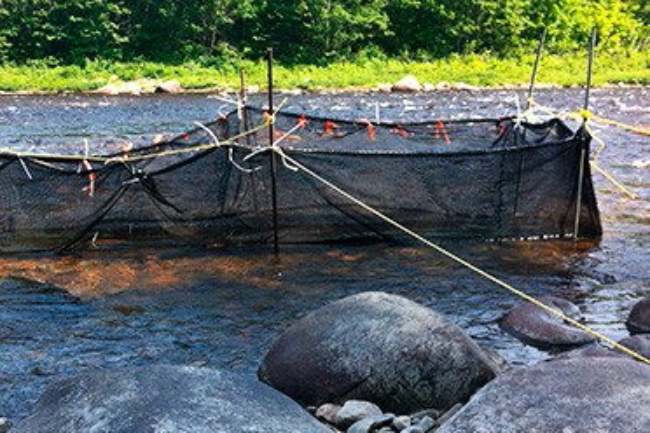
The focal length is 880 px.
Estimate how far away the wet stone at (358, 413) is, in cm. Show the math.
Edges: (333, 422), (377, 406)
Physical size ≈ 33.1 cm
Size in pixels = √((377 - 333)² + (422 - 406)²) = 47 px
Depth = focal length × physical size / size in pixels = 880 × 33.1 / 47 = 619.7 cm
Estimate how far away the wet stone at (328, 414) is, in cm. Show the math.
Edges: (315, 408), (336, 416)
Physical size ≈ 15.7 cm
Size in pixels = √((336 - 315)² + (416 - 408)²) = 22 px
Depth = focal length × physical size / size in pixels = 880 × 15.7 / 22 = 628.0 cm
